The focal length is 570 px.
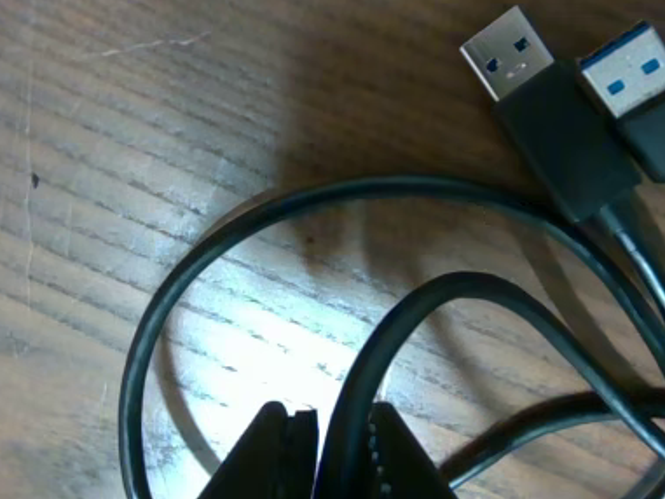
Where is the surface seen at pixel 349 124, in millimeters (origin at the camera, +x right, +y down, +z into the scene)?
(3, -25, 111)

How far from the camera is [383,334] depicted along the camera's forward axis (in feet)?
0.313

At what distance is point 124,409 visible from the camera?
0.425 ft

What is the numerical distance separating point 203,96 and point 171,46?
11mm

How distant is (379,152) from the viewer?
0.113 meters

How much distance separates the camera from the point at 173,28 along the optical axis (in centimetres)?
10.7

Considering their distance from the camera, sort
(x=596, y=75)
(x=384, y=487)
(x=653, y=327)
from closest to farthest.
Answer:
(x=384, y=487)
(x=596, y=75)
(x=653, y=327)

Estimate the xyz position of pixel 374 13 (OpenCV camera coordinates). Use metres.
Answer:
(0.008, -0.044, 0.105)

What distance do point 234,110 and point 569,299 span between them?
0.080 meters

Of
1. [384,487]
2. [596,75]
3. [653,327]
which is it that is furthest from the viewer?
[653,327]

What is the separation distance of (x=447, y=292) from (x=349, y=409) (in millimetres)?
30

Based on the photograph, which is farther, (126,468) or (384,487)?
(126,468)

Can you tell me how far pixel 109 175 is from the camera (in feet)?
0.381

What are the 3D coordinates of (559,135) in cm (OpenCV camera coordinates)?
(4.1, -2.0, 10.1)

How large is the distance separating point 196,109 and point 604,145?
0.252ft

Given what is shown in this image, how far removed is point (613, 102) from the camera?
0.095 metres

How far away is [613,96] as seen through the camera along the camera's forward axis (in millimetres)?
94

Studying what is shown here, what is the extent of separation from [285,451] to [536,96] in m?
0.073

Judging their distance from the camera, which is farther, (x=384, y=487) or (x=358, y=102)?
(x=358, y=102)

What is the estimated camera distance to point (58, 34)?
108 millimetres

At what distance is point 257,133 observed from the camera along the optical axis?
0.369ft

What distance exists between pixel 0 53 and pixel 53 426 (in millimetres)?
86
